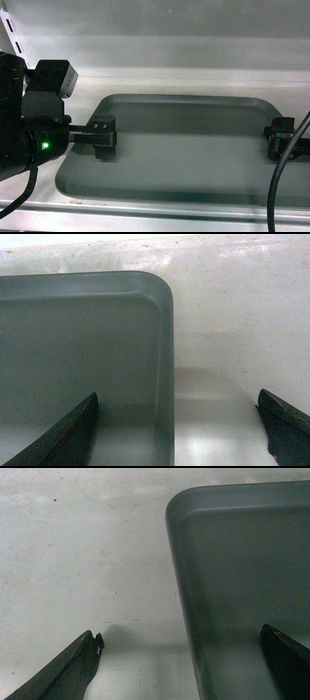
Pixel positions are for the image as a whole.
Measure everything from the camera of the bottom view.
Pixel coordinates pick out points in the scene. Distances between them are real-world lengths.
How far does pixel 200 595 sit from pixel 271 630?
0.138 feet

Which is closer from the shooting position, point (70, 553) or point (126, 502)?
point (70, 553)

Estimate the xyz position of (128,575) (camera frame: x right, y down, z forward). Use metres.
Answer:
(-0.018, -0.006, 0.131)

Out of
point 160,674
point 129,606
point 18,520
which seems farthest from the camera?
point 18,520

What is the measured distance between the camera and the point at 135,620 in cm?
11.3

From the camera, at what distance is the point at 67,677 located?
7.4 centimetres

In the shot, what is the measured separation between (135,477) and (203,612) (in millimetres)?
157

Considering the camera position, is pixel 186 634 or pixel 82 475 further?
pixel 82 475

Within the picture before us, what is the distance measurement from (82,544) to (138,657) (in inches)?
3.66

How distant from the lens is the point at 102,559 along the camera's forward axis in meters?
0.140

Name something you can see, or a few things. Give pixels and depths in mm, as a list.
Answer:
- tray (244, 565): 131 mm

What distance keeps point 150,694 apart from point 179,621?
3.9cm

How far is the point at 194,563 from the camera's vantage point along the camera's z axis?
13.0 cm

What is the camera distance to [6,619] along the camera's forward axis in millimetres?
115

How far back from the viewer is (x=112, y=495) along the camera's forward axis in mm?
185

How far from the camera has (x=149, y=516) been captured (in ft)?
0.553

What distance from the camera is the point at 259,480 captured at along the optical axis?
203mm

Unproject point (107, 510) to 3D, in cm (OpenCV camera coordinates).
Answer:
(-4.0, -6.3, 17.3)
